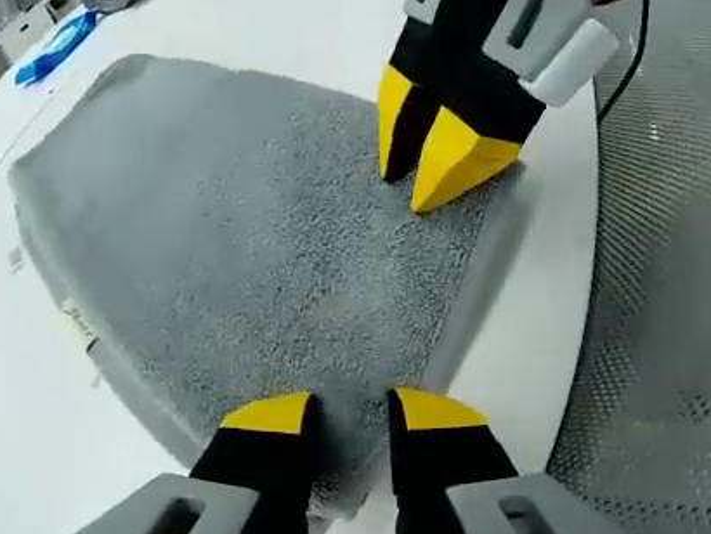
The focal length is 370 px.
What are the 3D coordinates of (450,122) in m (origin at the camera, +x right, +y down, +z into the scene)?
(0.031, -0.048, 0.112)

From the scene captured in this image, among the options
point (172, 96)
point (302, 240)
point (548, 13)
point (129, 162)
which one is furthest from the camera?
point (172, 96)

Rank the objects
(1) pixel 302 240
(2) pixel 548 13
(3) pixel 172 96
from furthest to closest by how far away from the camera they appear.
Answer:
1. (3) pixel 172 96
2. (1) pixel 302 240
3. (2) pixel 548 13

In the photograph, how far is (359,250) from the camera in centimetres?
14.7

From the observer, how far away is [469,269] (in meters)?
0.140

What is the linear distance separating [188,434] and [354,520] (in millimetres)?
71

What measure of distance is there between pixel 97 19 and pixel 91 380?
69.3 centimetres

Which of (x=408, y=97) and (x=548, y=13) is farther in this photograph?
(x=408, y=97)

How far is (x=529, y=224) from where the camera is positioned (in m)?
0.157

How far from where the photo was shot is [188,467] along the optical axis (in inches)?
4.93

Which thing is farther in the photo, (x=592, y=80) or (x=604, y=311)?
(x=592, y=80)

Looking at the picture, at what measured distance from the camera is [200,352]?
0.443 ft

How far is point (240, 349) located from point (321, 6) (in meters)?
0.310

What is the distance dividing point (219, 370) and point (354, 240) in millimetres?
75

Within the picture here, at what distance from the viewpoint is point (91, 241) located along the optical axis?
17.1cm

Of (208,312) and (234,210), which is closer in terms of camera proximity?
(208,312)

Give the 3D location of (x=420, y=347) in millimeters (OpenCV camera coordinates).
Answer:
(23, 30, 131)

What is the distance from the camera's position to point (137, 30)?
34.7 cm

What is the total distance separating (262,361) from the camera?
0.131m

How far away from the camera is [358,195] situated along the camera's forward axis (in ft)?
0.518

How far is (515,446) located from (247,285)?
12.3 cm

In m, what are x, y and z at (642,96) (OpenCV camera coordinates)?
(0.205, -0.115, 0.180)

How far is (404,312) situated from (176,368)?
0.094 metres
